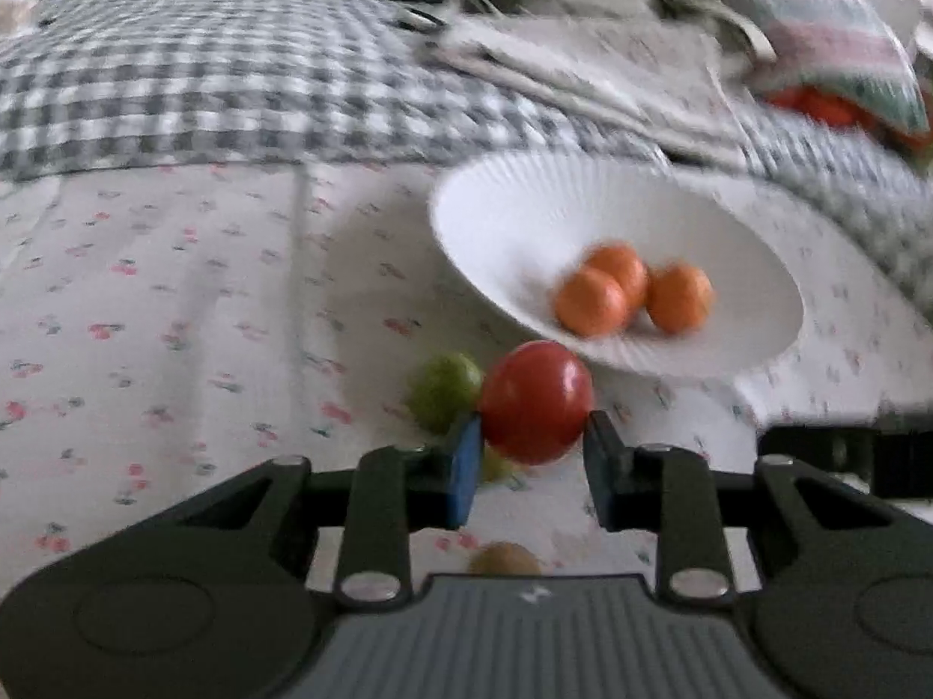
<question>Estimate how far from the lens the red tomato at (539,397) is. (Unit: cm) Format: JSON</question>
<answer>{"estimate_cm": 14.6}</answer>
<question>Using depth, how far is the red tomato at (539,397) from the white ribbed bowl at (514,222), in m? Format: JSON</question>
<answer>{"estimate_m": 0.196}</answer>
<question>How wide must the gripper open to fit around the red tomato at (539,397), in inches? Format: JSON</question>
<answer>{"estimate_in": 1.3}</answer>
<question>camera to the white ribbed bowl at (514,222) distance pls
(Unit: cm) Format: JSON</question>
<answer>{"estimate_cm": 32.9}</answer>
